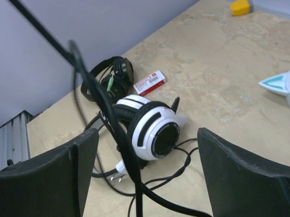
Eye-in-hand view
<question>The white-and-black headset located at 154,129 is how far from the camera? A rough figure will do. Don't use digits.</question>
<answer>Thirty centimetres.</answer>
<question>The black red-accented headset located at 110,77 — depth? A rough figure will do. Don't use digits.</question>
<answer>Forty-six centimetres.</answer>
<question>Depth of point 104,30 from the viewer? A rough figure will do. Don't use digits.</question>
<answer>Fifty-nine centimetres.</answer>
